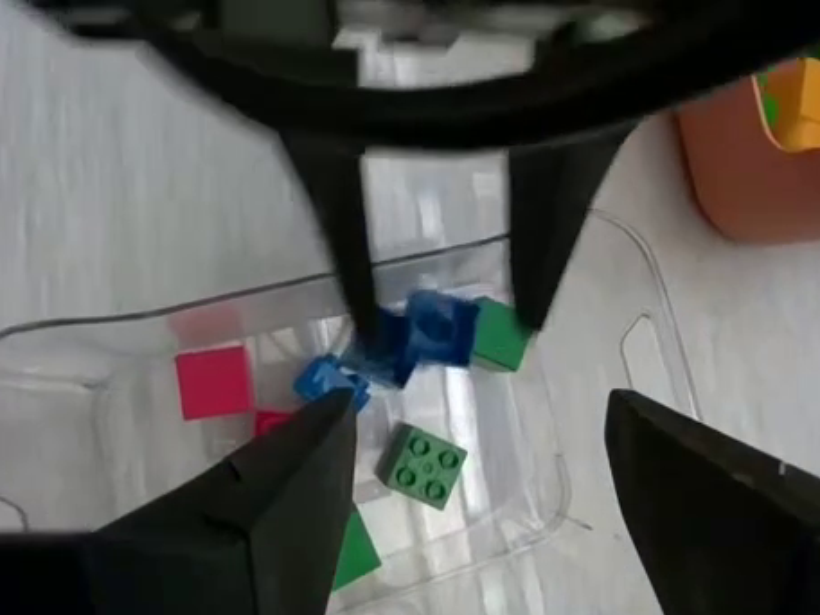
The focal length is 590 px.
forward gap from the jaw tips along the tool axis to the pink-red block located at (213, 382) (cm) = 13.6
the blue block located at (427, 335) depth (cm) = 29.2
the pink-red block located at (213, 382) lateral offset from jaws (cm; use signs: + is left) = 10.3
TCP lateral offset to the blue block located at (427, 335) (cm; use signs: + is left) = 0.8
